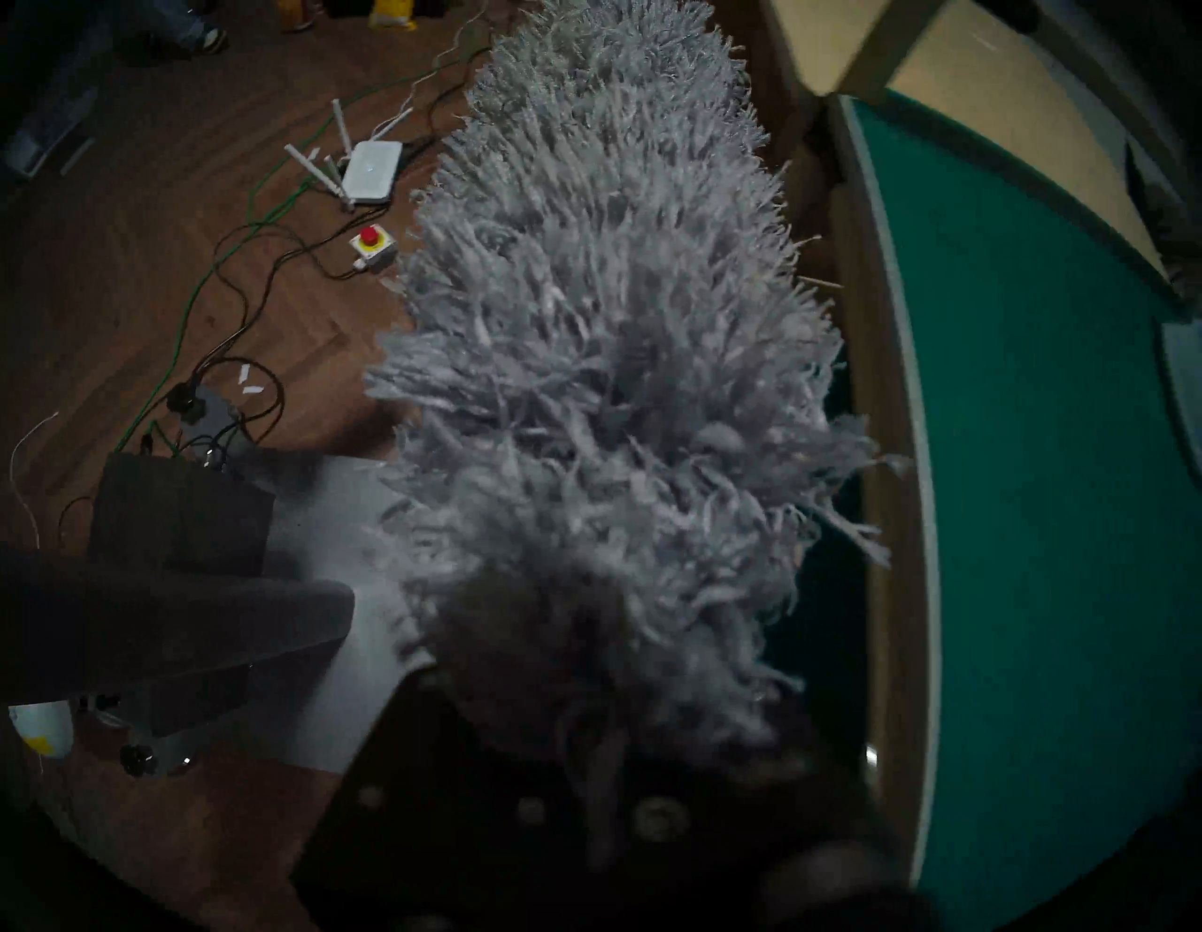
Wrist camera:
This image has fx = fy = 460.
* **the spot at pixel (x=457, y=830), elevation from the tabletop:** 0.085 m
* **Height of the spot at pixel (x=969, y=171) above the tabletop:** 0.000 m
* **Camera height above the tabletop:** 0.145 m
